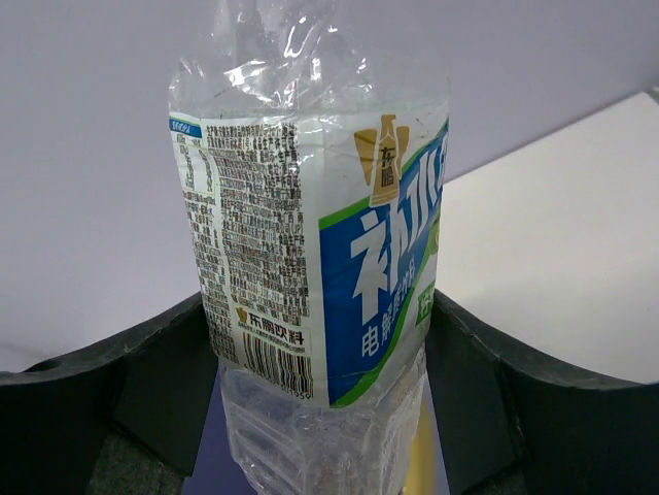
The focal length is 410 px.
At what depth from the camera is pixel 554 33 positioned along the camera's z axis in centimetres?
41.7

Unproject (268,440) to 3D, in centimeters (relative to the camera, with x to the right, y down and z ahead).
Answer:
(-2.2, 6.1, 12.4)

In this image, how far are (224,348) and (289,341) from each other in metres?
0.03

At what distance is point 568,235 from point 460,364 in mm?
466

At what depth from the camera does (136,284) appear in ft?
2.20

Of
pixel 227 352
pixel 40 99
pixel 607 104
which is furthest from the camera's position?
pixel 607 104

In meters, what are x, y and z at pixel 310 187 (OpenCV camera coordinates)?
(-0.006, -0.011, 0.079)

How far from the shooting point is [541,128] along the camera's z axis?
52.8cm

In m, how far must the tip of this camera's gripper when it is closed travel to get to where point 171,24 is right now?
0.33

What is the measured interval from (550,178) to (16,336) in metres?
0.95

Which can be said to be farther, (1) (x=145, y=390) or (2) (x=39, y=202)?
(2) (x=39, y=202)

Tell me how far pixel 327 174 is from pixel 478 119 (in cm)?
47.6

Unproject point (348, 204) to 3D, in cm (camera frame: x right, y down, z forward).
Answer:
(0.2, -0.8, 8.3)

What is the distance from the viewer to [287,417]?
11.5 cm

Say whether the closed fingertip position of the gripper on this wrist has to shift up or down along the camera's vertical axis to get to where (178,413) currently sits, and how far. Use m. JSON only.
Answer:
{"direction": "down", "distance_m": 0.025}

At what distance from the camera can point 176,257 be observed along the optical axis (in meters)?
0.63

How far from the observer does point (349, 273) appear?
88mm

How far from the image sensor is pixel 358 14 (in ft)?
1.20

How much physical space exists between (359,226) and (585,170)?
536 millimetres

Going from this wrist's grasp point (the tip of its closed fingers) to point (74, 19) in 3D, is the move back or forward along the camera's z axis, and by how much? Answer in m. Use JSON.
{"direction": "forward", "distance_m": 0.186}

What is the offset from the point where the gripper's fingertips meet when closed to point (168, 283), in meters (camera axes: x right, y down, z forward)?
(-0.282, 0.046, 0.532)

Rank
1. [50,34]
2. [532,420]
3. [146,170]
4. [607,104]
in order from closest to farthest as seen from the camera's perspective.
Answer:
1. [532,420]
2. [50,34]
3. [146,170]
4. [607,104]

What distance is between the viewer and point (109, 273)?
636 mm

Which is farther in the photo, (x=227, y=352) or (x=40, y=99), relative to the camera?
(x=40, y=99)

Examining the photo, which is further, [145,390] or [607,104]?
[607,104]

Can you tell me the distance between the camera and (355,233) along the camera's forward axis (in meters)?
0.09

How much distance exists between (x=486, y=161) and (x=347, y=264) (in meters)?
0.53
